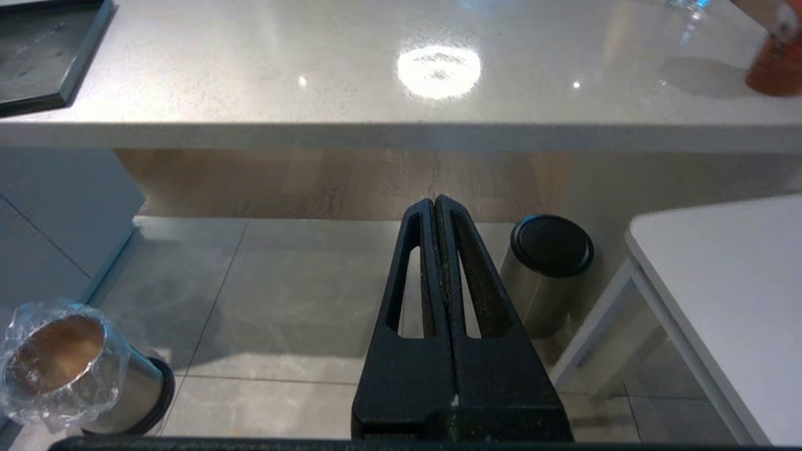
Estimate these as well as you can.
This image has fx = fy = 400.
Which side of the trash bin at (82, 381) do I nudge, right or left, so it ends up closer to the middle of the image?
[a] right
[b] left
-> b
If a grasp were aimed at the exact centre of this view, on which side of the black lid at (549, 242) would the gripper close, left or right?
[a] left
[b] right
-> a
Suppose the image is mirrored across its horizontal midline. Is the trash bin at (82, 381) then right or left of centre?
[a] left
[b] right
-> a
